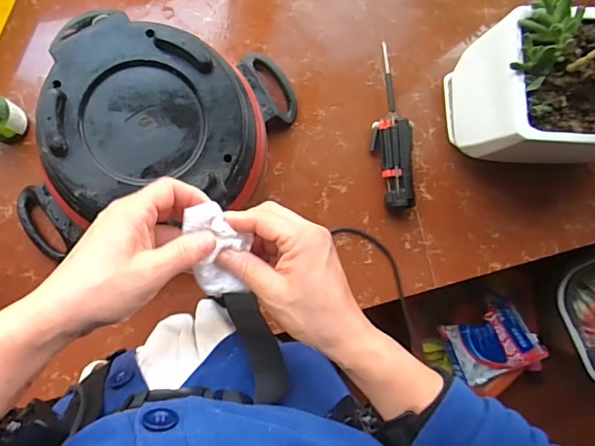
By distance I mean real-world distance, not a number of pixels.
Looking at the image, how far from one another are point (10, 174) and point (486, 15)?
65.3cm

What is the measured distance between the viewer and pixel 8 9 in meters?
0.54

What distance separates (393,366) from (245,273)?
0.12m

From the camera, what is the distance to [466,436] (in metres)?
0.31

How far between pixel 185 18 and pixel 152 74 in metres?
0.22

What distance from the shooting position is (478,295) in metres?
0.94

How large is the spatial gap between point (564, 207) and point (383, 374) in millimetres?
489

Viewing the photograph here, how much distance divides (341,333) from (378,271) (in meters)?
0.30

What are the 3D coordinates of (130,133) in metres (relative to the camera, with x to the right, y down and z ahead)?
(-0.147, -0.078, 0.400)

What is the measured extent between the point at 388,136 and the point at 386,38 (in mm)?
146

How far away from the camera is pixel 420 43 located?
64.0cm

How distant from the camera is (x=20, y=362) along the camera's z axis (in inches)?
10.65

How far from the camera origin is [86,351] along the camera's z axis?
1.803 feet

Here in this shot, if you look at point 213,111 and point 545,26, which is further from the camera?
point 545,26

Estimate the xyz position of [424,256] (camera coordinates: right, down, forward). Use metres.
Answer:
(0.170, 0.045, 0.634)

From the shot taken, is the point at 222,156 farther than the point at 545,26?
No

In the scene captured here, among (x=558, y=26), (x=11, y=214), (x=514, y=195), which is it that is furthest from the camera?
(x=514, y=195)

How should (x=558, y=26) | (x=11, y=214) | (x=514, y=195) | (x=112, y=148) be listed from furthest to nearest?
(x=514, y=195), (x=11, y=214), (x=558, y=26), (x=112, y=148)

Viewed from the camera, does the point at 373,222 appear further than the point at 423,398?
Yes

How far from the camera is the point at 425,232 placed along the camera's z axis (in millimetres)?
636

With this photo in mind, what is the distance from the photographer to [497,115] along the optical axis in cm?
51.4

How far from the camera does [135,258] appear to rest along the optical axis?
0.30 metres

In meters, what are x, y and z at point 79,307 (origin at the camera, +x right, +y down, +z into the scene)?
(-0.135, 0.053, 0.281)
